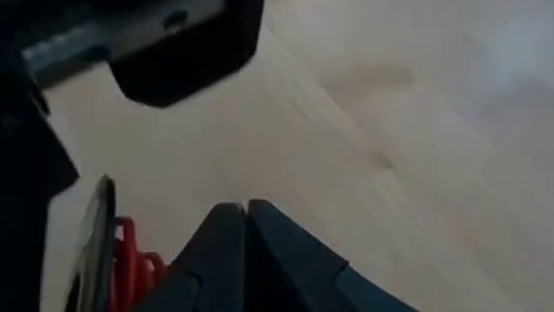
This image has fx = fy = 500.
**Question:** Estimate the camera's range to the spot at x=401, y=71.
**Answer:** ~26.6 centimetres

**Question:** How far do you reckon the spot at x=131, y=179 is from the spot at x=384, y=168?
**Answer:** ~11.5 centimetres

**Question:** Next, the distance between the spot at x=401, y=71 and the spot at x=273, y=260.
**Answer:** ~20.6 centimetres

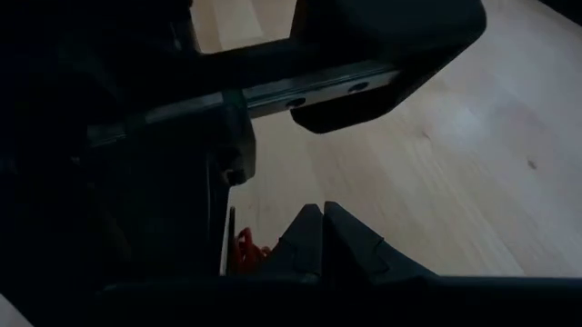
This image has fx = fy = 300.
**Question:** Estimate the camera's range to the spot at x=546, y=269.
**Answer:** ~15.3 centimetres

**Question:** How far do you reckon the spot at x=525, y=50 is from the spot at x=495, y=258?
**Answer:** ~21.5 centimetres

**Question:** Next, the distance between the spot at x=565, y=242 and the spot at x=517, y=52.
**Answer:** ~18.5 centimetres

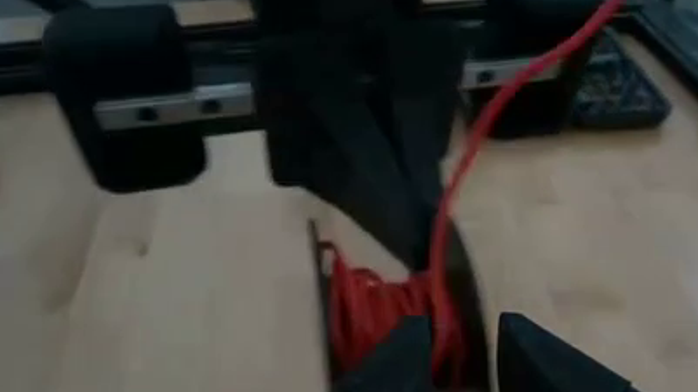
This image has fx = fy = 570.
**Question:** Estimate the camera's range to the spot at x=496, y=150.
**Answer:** ~46.0 centimetres

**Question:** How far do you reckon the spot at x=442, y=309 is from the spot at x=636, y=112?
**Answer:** ~40.9 centimetres

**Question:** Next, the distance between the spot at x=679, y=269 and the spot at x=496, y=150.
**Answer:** ~16.9 centimetres

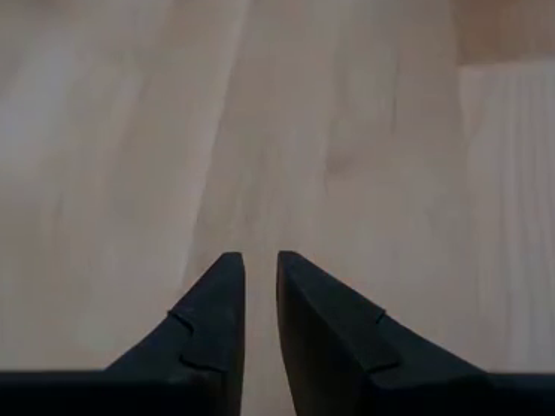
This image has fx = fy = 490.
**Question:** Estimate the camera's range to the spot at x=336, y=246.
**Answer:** ~15.4 centimetres

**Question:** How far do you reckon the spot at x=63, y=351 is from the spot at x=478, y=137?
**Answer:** ~15.2 centimetres

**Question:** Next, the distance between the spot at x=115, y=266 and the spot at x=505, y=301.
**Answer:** ~12.1 centimetres

